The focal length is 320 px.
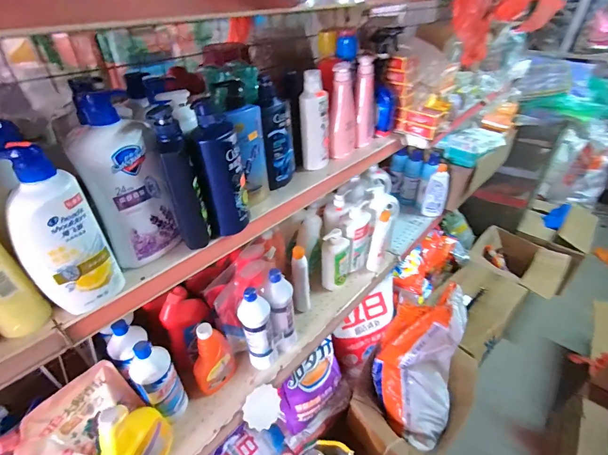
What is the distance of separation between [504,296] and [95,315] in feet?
4.78

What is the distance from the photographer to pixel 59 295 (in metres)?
0.41

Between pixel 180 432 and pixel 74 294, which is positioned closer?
pixel 74 294

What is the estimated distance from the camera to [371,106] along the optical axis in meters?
0.84

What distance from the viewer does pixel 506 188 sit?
1.70 m

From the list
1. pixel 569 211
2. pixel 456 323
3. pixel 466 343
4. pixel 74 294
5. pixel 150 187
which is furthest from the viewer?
pixel 569 211

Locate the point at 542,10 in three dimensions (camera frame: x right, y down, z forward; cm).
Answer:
(51.8, -47.2, 70.3)

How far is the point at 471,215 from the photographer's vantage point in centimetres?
179.2

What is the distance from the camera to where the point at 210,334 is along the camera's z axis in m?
0.70

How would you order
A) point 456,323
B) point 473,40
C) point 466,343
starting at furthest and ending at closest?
point 466,343, point 456,323, point 473,40

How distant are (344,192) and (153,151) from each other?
2.325ft

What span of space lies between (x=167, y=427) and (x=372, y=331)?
752mm

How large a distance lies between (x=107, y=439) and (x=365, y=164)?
0.78 m

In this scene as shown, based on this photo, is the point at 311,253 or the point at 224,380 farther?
the point at 311,253

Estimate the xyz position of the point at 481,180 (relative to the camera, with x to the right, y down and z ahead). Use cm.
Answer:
(78.3, -20.8, 142.5)

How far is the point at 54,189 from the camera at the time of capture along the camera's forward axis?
1.203 ft

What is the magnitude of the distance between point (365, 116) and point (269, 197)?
363mm

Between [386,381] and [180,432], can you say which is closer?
[180,432]

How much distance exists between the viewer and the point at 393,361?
1.04 m

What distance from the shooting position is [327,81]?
76.0 centimetres

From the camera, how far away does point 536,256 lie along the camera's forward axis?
1550 millimetres

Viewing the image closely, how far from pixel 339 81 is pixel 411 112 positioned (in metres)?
0.31

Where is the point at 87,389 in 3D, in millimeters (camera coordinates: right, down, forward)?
(-410, 307, 613)
